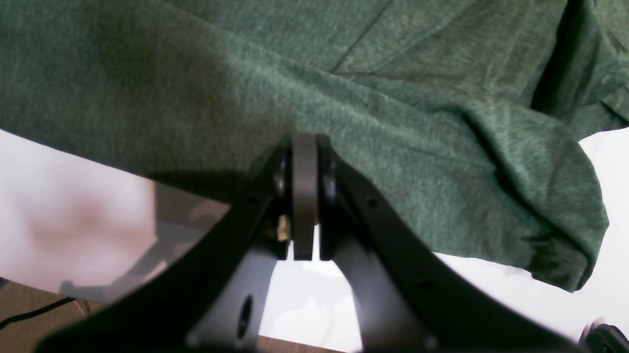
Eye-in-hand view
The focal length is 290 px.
* **range the t-shirt at x=341, y=69 to the spot at pixel x=430, y=211:** 8.5 cm
* **the t-shirt at x=341, y=69 observed depth:** 14.2 cm
* **range the spot at pixel x=292, y=90 to the spot at pixel x=229, y=187:** 5.3 cm
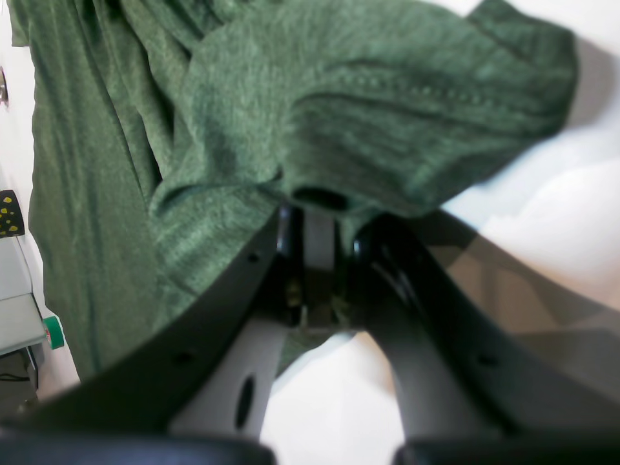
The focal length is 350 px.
* **range the spot at pixel x=252, y=286 to the spot at pixel x=438, y=351:** 3.9 cm
* **the spot at pixel x=330, y=314 observed depth:** 9.7 cm
* **range the spot at pixel x=6, y=204 to the spot at pixel x=337, y=228:** 76.6 cm
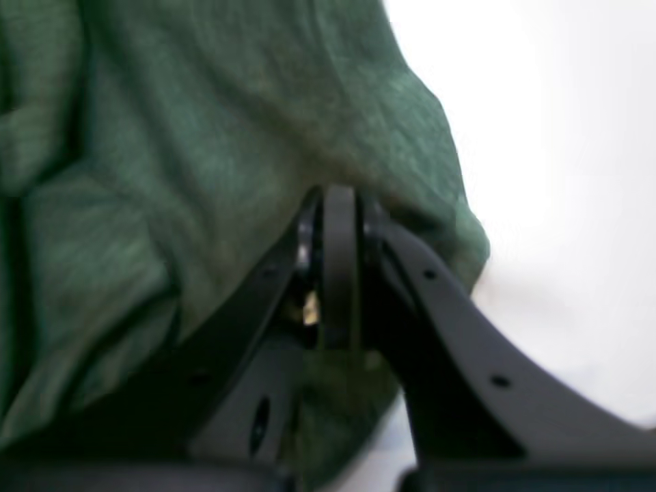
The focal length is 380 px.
* **range the spot at pixel x=376, y=59 to the cloth at x=216, y=150:** 6.2 cm
* **the cloth at x=216, y=150 observed depth:** 13.2 cm
* **range the spot at pixel x=93, y=378 to the spot at pixel x=528, y=30:** 19.3 cm
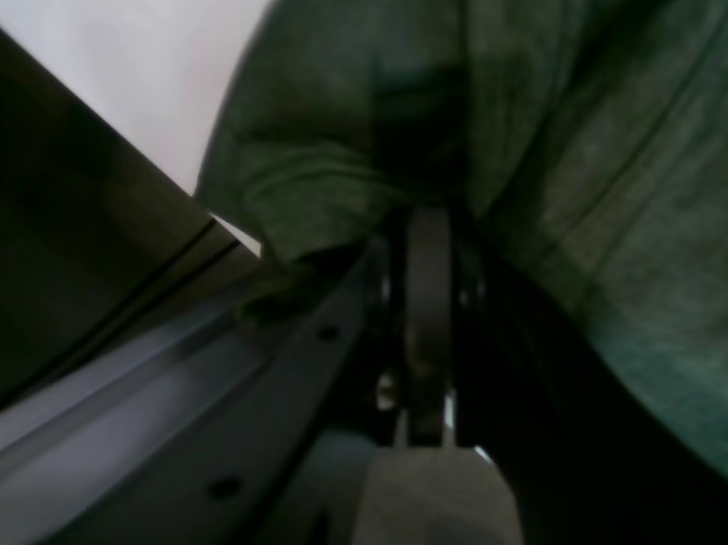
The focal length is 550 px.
* **range the spot at pixel x=10, y=323 to the spot at pixel x=716, y=166:** 166.9 cm
* **the spot at pixel x=679, y=241 observed depth:** 10.5 cm
* **range the t-shirt at x=695, y=187 to the table at x=127, y=37:** 16.1 cm
